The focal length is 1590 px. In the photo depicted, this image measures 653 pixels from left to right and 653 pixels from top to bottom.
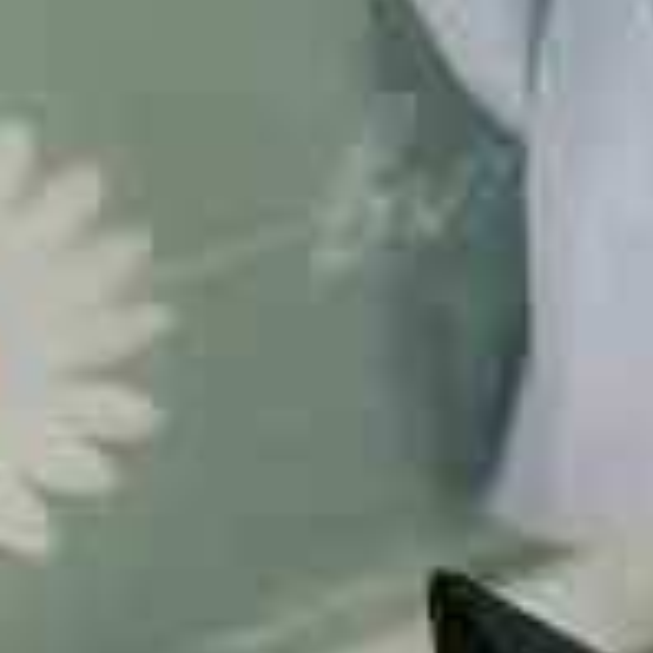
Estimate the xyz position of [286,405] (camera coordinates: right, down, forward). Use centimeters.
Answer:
(-0.9, 1.9, 37.1)

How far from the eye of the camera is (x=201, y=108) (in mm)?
333

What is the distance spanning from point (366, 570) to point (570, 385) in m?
0.07

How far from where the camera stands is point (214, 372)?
14.13 inches

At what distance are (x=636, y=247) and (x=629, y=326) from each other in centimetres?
2.1

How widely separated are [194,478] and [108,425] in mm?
27

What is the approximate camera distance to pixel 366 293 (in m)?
0.37

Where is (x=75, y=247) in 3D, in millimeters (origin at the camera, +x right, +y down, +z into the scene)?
(-53, -17, 334)

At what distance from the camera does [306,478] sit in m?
0.38

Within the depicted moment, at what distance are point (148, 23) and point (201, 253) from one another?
0.05m

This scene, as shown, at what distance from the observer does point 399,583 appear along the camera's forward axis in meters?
0.41

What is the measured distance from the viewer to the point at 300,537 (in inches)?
15.29

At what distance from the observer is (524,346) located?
0.39 m

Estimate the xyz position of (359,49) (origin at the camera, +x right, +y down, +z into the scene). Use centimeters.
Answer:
(0.7, -5.9, 34.1)

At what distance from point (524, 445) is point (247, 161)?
0.11 meters

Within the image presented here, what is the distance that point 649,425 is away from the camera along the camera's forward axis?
0.41 meters

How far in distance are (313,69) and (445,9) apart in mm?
32

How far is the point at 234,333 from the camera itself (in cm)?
35.7
